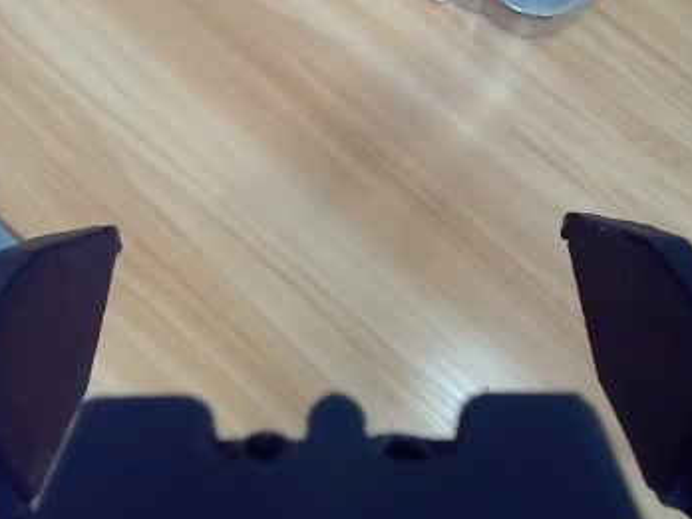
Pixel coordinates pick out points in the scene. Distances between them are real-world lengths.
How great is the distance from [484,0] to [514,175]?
99mm

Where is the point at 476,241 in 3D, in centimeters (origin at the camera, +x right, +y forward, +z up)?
(7.3, 33.2, 1.0)

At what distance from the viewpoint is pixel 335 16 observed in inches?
13.79

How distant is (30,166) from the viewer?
14.19 inches

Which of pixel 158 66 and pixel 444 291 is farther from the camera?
pixel 158 66

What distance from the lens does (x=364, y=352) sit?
332 mm

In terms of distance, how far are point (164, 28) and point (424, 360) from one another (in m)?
0.252

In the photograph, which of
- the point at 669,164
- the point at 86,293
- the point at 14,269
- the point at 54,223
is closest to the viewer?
the point at 14,269

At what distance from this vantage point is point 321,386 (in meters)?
0.332

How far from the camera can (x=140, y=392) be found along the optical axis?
1.125ft

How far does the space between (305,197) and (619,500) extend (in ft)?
0.988

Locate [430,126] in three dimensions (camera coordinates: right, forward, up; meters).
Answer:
(0.049, 0.340, 0.077)

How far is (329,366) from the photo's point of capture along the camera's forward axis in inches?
13.11

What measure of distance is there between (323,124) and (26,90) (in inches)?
7.36

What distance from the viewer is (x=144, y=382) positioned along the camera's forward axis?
34.2 cm

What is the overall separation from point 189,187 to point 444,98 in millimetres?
158

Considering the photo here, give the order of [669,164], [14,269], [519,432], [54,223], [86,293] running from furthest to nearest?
[54,223]
[669,164]
[86,293]
[14,269]
[519,432]

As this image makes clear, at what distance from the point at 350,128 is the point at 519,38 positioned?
0.109 m

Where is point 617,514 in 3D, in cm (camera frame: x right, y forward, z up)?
(2.3, 5.0, -2.2)

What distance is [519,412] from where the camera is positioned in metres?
0.059

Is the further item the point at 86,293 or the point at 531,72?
the point at 531,72

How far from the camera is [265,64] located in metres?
0.352

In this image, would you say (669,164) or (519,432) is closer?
(519,432)
